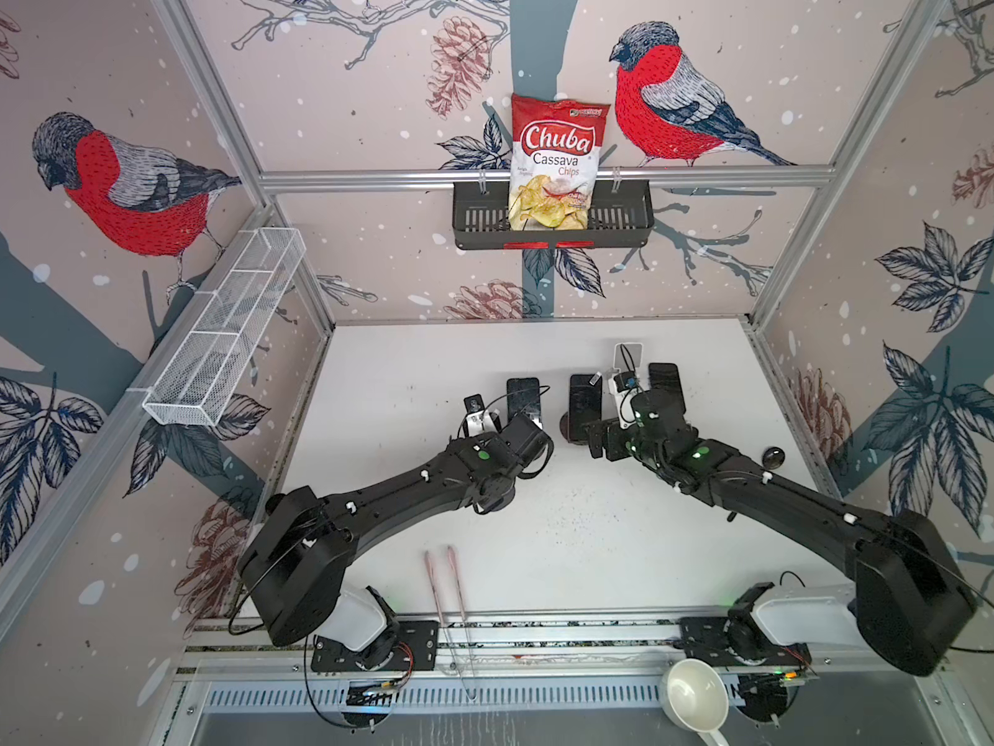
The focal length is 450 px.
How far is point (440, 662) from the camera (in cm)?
73.1
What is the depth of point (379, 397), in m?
1.082
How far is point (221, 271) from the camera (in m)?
0.824
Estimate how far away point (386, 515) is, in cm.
48.0
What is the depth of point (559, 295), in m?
1.226
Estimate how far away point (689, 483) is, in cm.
60.6
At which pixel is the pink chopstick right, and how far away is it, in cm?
(451, 551), 83.1 cm
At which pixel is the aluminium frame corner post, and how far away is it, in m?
(307, 274), 1.144 m
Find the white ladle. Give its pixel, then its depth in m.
(693, 691), 0.697 m
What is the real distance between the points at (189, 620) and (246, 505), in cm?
21.2
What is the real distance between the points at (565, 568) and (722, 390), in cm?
57.0
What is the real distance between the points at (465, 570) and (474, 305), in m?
0.680
